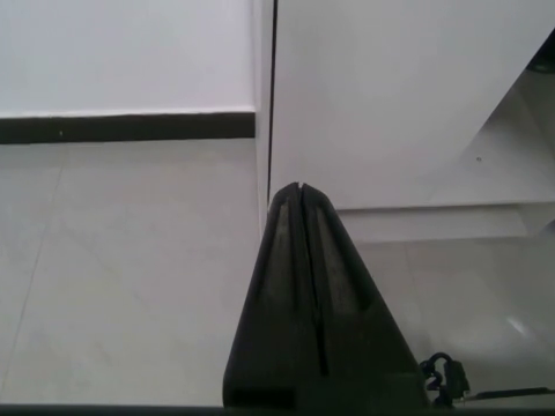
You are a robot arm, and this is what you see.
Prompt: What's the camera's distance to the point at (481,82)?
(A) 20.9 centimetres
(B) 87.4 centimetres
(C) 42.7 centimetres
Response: (C)

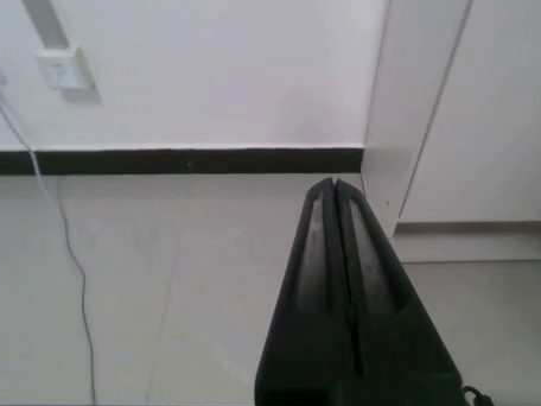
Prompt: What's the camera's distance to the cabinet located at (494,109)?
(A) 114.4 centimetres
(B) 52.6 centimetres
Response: (B)

